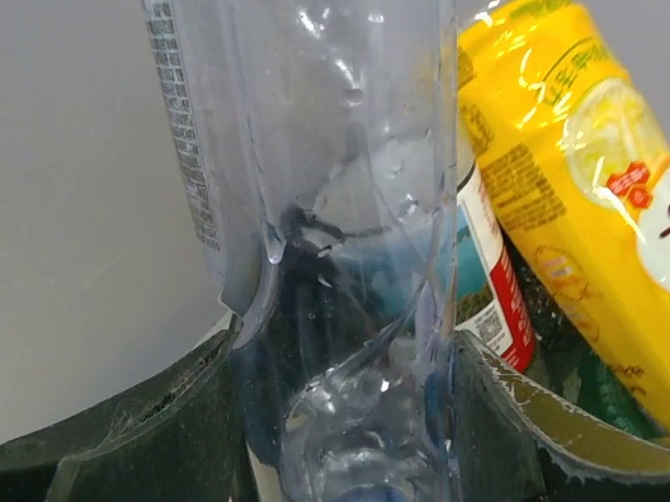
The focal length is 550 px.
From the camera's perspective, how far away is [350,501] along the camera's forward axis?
0.442 feet

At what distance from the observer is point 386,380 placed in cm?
13.0

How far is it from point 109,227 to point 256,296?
246 millimetres

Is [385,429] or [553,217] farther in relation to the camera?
[553,217]

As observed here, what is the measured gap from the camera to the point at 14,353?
325 mm

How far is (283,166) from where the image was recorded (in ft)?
0.37

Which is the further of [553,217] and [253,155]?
[553,217]

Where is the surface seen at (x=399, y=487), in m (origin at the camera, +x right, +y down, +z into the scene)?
(0.016, 0.059, 0.136)

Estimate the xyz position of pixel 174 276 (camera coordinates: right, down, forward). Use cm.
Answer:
(-11.7, 1.9, 41.2)

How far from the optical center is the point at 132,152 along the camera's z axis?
0.33 m

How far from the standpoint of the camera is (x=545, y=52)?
0.18 m

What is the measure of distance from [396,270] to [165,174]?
0.27m

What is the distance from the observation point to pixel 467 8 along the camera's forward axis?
0.46 meters

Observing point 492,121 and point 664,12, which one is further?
point 664,12

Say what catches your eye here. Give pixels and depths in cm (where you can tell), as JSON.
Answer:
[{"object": "red-and-white labelled bottle", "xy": [491, 285], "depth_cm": 19.2}, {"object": "clear plastic bottle", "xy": [339, 195]}]

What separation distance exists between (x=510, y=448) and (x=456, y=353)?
4.9 cm

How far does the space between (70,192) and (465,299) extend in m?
0.22

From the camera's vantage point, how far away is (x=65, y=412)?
0.39 m
